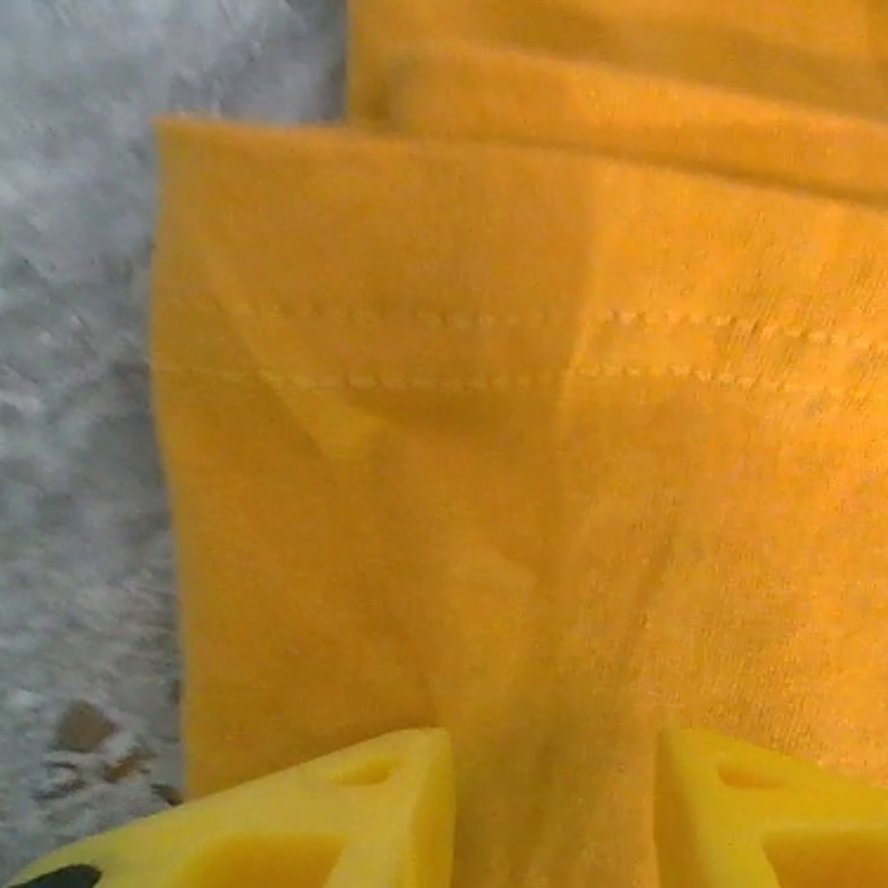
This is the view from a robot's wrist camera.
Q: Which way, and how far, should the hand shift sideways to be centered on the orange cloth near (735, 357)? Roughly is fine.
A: 2 centimeters to the right.
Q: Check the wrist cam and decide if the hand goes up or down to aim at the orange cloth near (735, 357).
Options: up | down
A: up
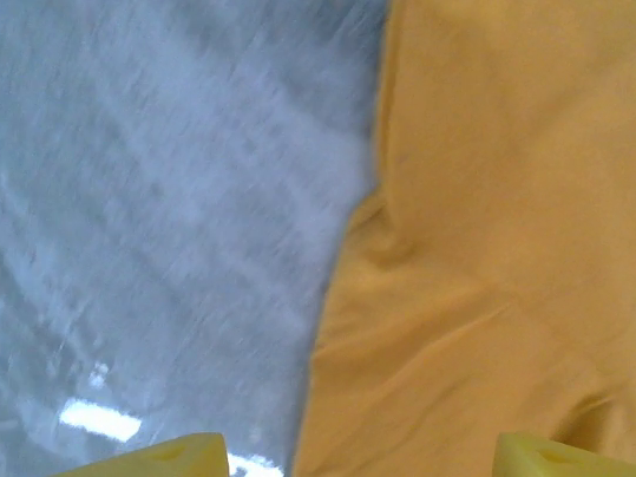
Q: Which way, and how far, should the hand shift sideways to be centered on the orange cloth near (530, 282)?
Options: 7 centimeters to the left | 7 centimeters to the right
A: 7 centimeters to the right
